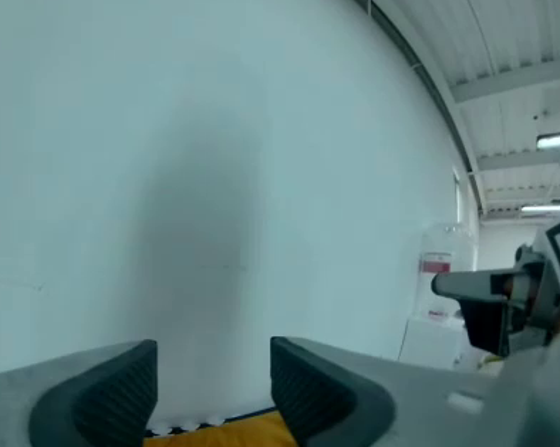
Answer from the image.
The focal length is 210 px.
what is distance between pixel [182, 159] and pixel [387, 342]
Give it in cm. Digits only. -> 106.9
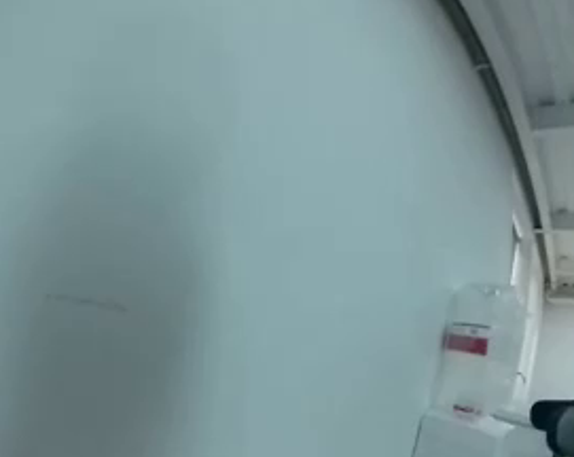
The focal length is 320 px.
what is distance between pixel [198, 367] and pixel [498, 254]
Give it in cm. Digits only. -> 194.2
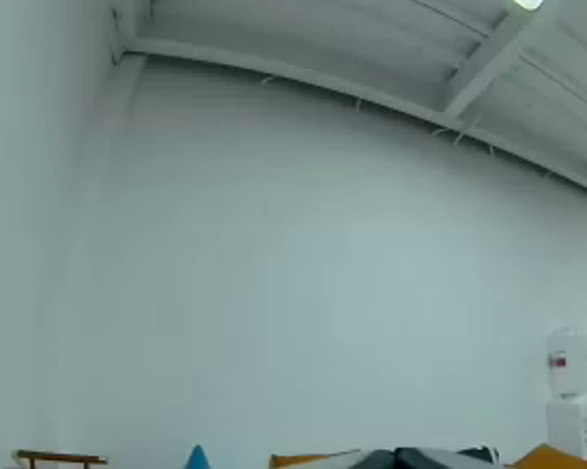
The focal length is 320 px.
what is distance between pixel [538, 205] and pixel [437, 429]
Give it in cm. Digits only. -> 191.3
